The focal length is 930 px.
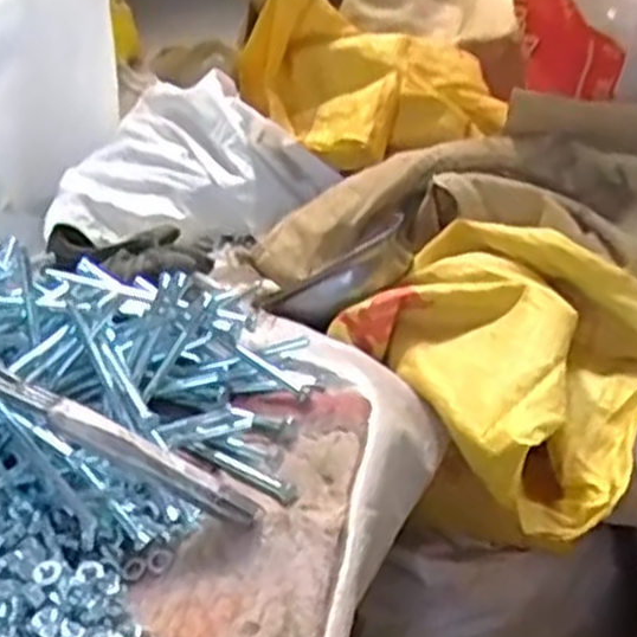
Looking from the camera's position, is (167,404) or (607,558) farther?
(607,558)

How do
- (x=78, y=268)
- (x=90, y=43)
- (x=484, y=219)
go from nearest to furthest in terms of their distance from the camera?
(x=78, y=268)
(x=484, y=219)
(x=90, y=43)

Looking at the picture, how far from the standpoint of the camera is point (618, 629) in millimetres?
798

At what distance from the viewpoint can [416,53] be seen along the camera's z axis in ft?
2.889

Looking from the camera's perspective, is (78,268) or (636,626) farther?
(636,626)

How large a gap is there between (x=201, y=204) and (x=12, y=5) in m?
0.406

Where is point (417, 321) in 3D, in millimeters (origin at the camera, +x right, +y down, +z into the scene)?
(69, 2, 645)

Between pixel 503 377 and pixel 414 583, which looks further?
pixel 414 583

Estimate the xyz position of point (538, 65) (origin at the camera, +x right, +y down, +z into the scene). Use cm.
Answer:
(19.9, -22.9, 85.1)

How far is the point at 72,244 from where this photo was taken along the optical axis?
636mm

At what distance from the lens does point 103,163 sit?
97.5 centimetres

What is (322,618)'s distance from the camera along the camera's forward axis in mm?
427

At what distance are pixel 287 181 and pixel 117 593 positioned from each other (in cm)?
50.6

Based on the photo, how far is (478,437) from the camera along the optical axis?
0.542 m

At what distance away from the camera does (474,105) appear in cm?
88.5

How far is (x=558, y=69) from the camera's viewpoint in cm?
83.7

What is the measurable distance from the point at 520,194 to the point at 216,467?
327 millimetres

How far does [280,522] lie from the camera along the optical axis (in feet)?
1.522

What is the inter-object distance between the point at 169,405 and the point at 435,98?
447mm

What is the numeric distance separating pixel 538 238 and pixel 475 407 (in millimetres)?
166

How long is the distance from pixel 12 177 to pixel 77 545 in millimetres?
821

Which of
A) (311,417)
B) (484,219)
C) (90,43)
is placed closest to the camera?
(311,417)

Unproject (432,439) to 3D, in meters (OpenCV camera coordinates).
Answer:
(0.072, 0.077, 0.585)
